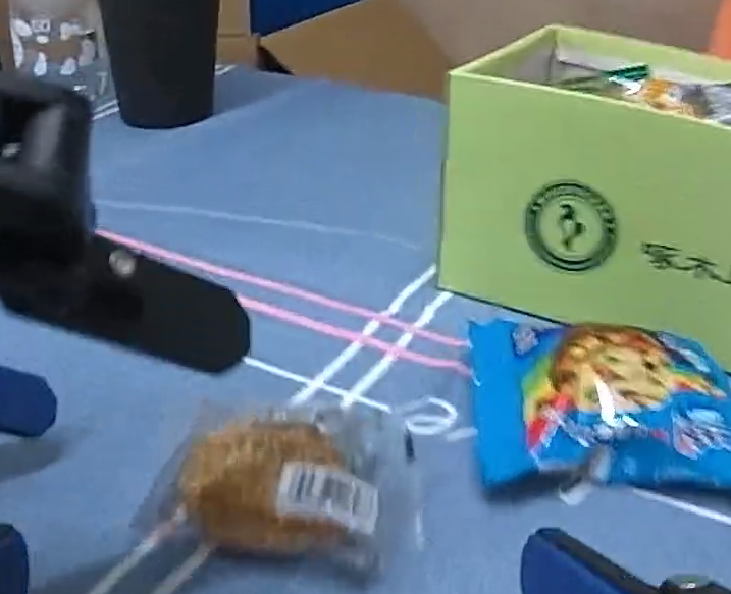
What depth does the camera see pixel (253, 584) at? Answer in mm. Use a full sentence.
Measured from the camera, pixel (253, 584) is 181 mm away.

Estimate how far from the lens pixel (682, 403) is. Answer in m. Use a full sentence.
Looking through the camera, pixel (682, 403) is about 0.218 m away.

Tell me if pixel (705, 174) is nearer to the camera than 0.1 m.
Nope

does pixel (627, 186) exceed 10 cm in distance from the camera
Yep

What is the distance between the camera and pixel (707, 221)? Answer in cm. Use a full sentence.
The camera sees pixel (707, 221) at a depth of 25.0 cm.

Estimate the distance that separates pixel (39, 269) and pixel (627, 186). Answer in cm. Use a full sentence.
The estimated distance from pixel (627, 186) to pixel (39, 269) is 20.9 cm.

